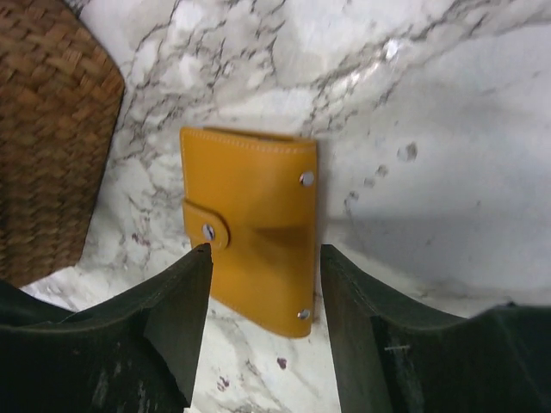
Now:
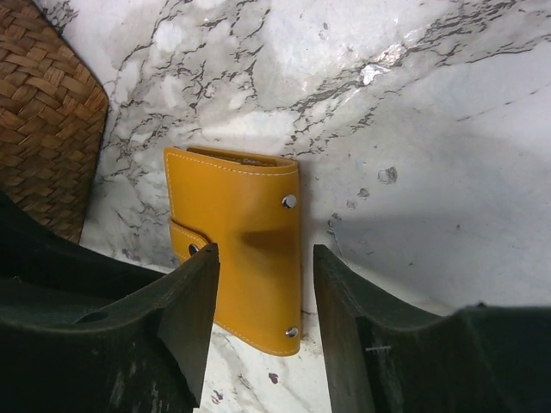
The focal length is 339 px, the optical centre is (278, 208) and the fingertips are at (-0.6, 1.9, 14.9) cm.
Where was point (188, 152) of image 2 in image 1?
[204, 131]
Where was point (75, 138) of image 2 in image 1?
[90, 119]
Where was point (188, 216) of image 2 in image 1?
[203, 196]
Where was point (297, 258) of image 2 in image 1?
[312, 238]
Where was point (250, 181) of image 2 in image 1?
[267, 160]
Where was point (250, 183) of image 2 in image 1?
[266, 162]
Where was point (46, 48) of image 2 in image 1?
[65, 29]
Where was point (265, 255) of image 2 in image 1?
[279, 234]
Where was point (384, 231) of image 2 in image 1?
[401, 210]
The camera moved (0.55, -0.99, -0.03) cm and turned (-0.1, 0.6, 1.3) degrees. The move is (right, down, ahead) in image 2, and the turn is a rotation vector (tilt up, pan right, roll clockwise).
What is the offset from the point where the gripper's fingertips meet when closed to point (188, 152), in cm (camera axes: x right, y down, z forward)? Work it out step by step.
Match in image 1: (204, 131)
Lens distortion: small
Corrected for the turn = (204, 131) rotated by (0.1, -0.6, -1.3) degrees = (199, 132)
Shift in y = 132 - 152 = -20 px
Pixels from centre = 132 - 208 = -76 px
Depth = (focal length * move down - pixels from centre * move ahead) / shift = (339 * (-0.99) - (-76) * (-0.03)) / (-20) = (-335.61 - 2.28) / (-20) = -337.89 / (-20) = 16.9 cm
Right of the camera = (x - centre x) * depth / focal length = (188 - 278) * 16.9 / 339 = -4.5 cm
Down from the camera = (y - centre y) * depth / focal length = (152 - 208) * 16.9 / 339 = -2.8 cm
Offset = (right, down, depth) - fingertips = (-4.5, -2.8, 16.9) - (-0.6, 1.9, 14.9) = (-3.9, -4.7, 2.0) cm
Would closing now pinch that exact spot? no
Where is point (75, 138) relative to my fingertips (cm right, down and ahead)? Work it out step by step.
Match in image 1: (90, 119)
Lens distortion: small
Corrected for the turn = (90, 119) rotated by (0.1, -0.6, -1.3) degrees = (83, 122)
Shift in y = 122 - 138 = -16 px
Pixels from centre = 122 - 208 = -86 px
Depth = (focal length * move down - pixels from centre * move ahead) / shift = (339 * (-0.99) - (-86) * (-0.03)) / (-16) = (-335.61 - 2.58) / (-16) = -338.19 / (-16) = 21.1 cm
Right of the camera: about -12.8 cm
Down from the camera: about -4.5 cm
Offset = (right, down, depth) - fingertips = (-12.8, -4.5, 21.1) - (-0.6, 1.9, 14.9) = (-12.2, -6.4, 6.2) cm
Would closing now pinch that exact spot? no
